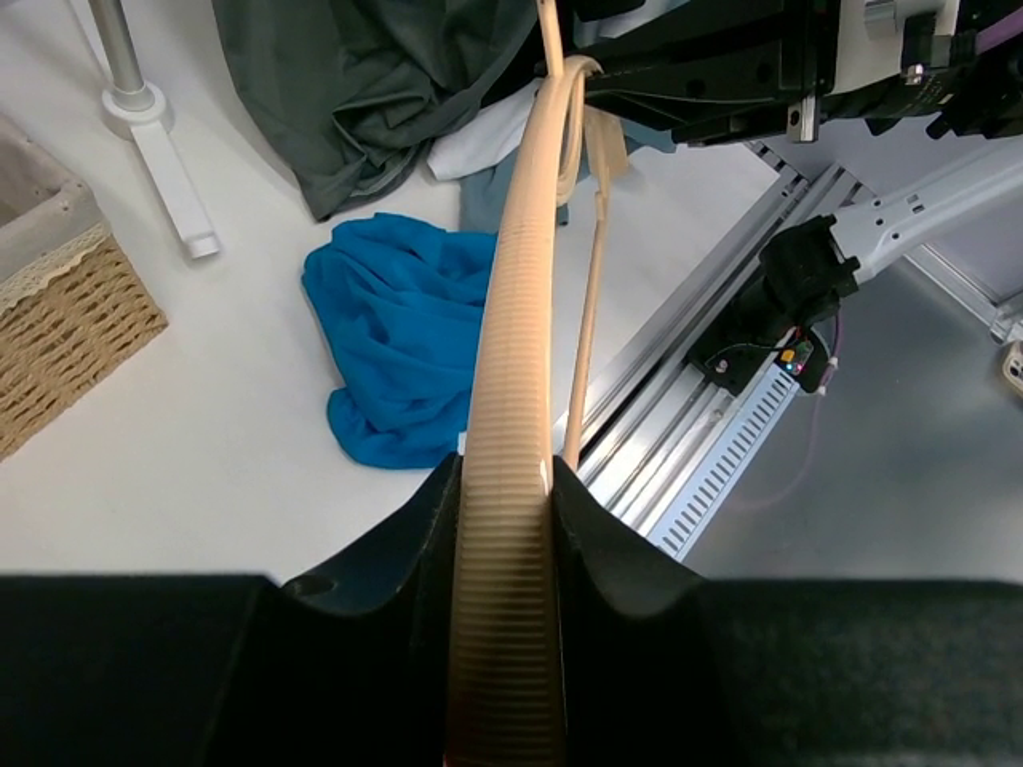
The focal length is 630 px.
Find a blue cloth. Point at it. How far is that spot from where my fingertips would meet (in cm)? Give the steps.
Where the fingertips would meet: at (505, 470), depth ≈ 14.9 cm
Blue cloth: at (395, 286), depth ≈ 49.7 cm
Forward = object depth − fingertip depth = 49.7 − 14.9 = 34.8 cm
Right of the fingertips ≈ -9.2 cm
Down from the fingertips ≈ -10.1 cm
Straight-line distance = √(forward² + right² + down²) = √(34.8² + (-9.2)² + (-10.1)²) = 37.4 cm
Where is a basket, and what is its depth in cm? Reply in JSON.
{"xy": [80, 312], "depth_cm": 45.0}
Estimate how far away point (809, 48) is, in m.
0.245
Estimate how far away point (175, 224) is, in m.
0.561
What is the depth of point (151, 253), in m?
0.566
